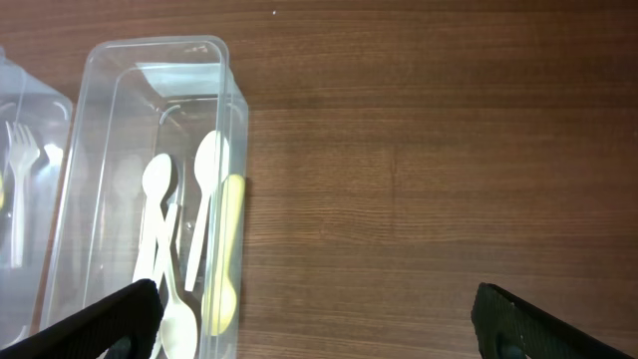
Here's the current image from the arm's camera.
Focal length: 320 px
Is the yellow spoon at 215,322 right of the gripper or left of it?
[1] left
[2] right
1
Please say whether the white handle at 189,288 lies to the right of the robot's hand.
[1] Yes
[2] No
2
In the end effector frame, what up/down move lines me up with the yellow spoon at 215,322?
[1] up: 173 millimeters
[2] down: 173 millimeters
2
How far ahead of your fingertips is the white handle at 189,288, counting only the way the gripper faces?
[1] 182 millimeters
[2] 97 millimeters
1
In the direction the gripper is pointing, how far off is the yellow spoon at 215,322?
[1] 143 millimeters
[2] 630 millimeters
[3] 300 millimeters
1
